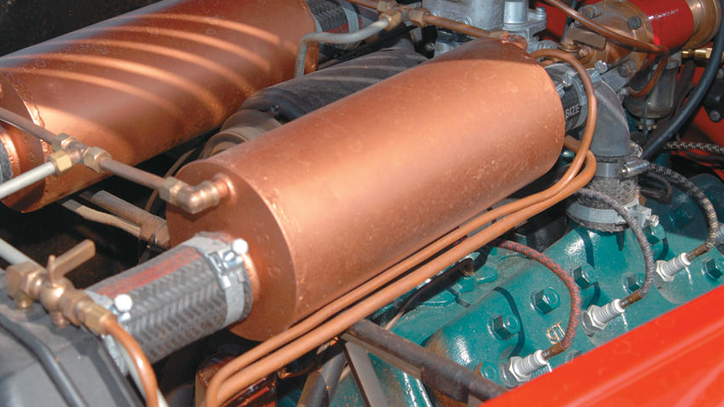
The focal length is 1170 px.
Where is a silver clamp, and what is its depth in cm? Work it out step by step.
Location: (227, 270)
Opposite edges: (216, 240), (242, 315)
Size in the image = √((242 - 216)² + (315 - 240)²) = 79 px
Real size ≈ 6.1 cm
Depth = focal length × real size / size in the image = 1170 × 6.1 / 79 = 90.3 cm
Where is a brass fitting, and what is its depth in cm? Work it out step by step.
Location: (57, 289)
Opposite edges: (9, 266), (114, 317)
Size in the image = √((114 - 9)² + (317 - 266)²) = 117 px
Real size ≈ 8.1 cm
Depth = focal length × real size / size in the image = 1170 × 8.1 / 117 = 81.0 cm
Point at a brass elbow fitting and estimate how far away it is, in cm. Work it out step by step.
Location: (193, 194)
Opposite edges: (160, 193), (227, 195)
Size in the image = √((227 - 160)² + (195 - 193)²) = 67 px
Real size ≈ 5.0 cm
Depth = focal length × real size / size in the image = 1170 × 5.0 / 67 = 87.3 cm
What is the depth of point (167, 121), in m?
1.145
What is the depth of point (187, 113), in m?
1.162
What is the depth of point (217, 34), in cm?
119.0
